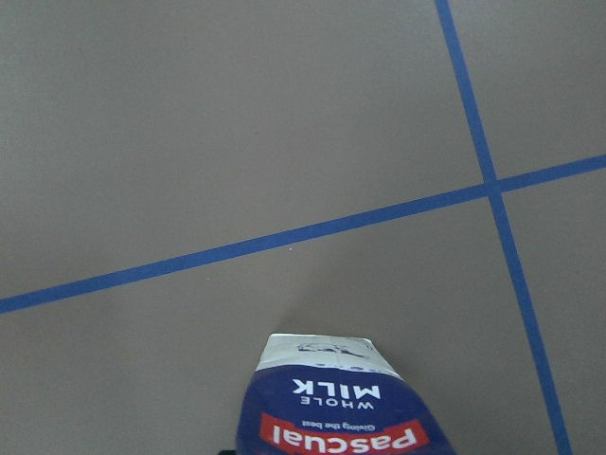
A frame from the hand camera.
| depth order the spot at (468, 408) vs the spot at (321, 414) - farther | spot at (468, 408) |
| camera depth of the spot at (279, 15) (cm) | 33.9 |
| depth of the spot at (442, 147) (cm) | 33.5 |
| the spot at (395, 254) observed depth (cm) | 32.7 |
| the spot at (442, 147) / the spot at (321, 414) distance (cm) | 22.9 |
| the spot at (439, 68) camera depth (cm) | 34.0 |
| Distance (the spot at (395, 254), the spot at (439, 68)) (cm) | 14.8 |
